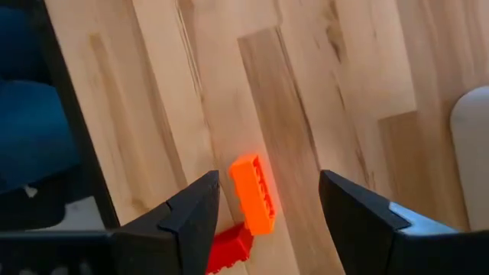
Determine the vertical component, in the gripper camera image, of the red block near (228, 247)'s offset from the gripper's pointing line. I need it in m. Format: JSON Positive means up.
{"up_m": -0.114}

Does reaching the red block near (228, 247) mean moving the hand left or right? Format: JSON
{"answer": "left"}

What is the projected distance from the fingertips to the orange block near (254, 192) along the approach direction? I need it in m. Format: JSON
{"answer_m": 0.085}

